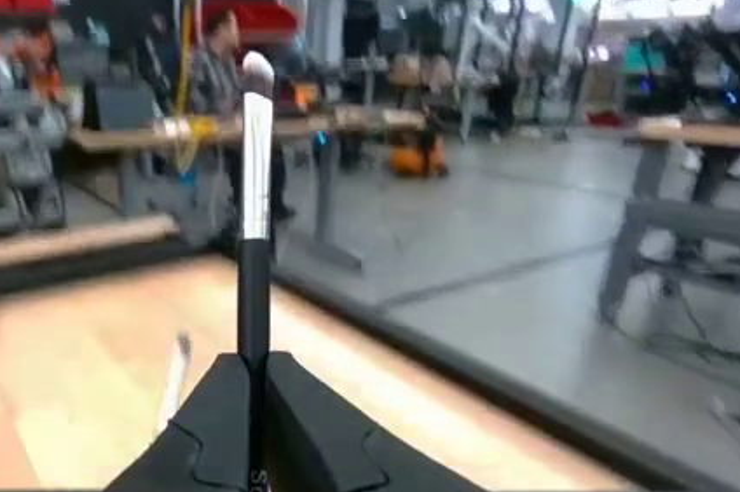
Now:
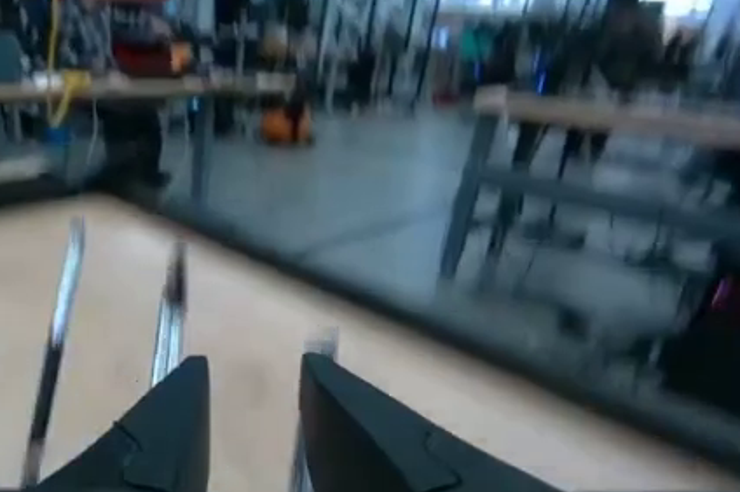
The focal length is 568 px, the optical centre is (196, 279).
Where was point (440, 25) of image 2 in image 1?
[599, 39]
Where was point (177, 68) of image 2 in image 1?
[302, 107]
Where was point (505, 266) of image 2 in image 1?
[682, 316]
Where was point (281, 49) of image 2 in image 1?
[413, 77]
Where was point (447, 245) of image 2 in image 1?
[606, 287]
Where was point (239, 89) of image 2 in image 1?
[366, 127]
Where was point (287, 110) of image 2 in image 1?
[418, 142]
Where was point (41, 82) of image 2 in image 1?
[170, 129]
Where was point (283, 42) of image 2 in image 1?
[415, 70]
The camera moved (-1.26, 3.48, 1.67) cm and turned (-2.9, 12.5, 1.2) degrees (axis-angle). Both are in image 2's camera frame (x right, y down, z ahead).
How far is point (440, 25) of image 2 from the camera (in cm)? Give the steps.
In image 1: (599, 39)
Lens distortion: small
Corrected for the turn = (599, 39) rotated by (2.9, -12.5, -1.2) degrees = (437, 28)
Disparity in x = 437 - 440 = -3 px, too small to triangulate
Depth ≈ 494.3 cm
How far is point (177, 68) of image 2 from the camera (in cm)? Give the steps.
In image 1: (302, 107)
Lens distortion: small
Corrected for the turn = (302, 107) rotated by (2.9, -12.5, -1.2) degrees = (174, 77)
Disparity in y = 77 - 68 = 9 px, too small to triangulate
Depth ≈ 272.7 cm
